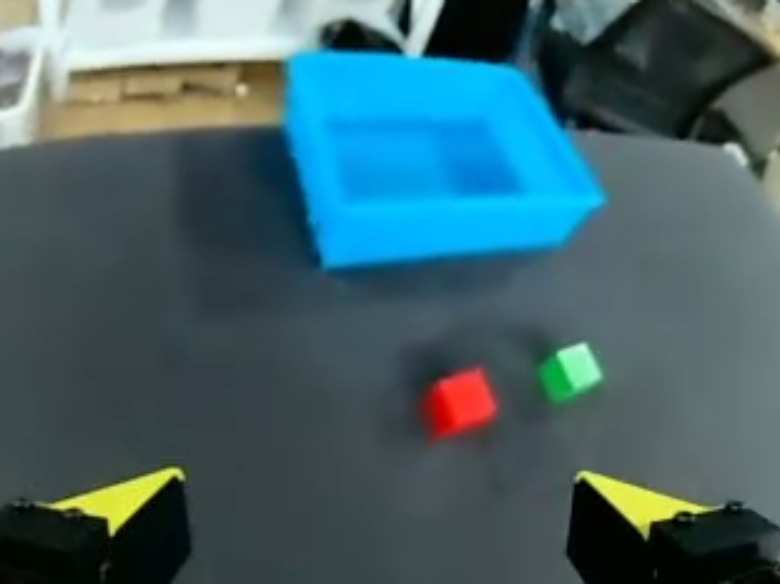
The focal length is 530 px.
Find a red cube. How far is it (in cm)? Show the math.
Position in the image: (457, 399)
Opposite edges: (423, 415), (492, 392)
Size in the image = √((492 − 423)² + (415 − 392)²) = 73 px
Real size ≈ 4.7 cm
Distance = focal length × real size / size in the image = 530 × 4.7 / 73 = 34.1 cm
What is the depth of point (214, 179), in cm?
39.0
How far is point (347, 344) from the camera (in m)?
0.346
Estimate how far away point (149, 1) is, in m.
1.160
